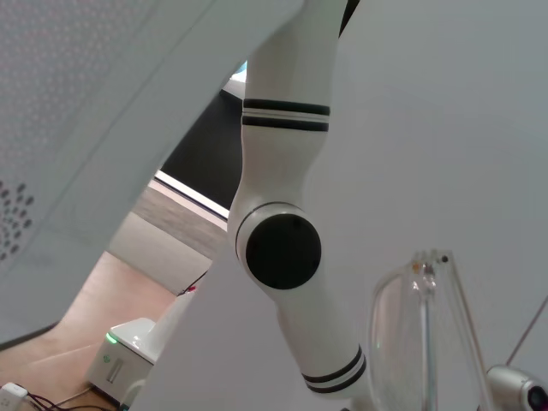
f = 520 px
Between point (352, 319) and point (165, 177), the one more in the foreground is point (352, 319).
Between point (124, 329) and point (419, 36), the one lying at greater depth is point (124, 329).
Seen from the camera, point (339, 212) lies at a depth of 69.7 cm.
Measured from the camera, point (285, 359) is 69.9 cm away.
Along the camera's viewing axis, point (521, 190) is 65.4 cm out.
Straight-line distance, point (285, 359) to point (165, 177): 404.9 cm.
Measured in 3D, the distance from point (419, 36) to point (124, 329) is 179.8 cm.
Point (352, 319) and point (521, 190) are 26.8 cm apart.
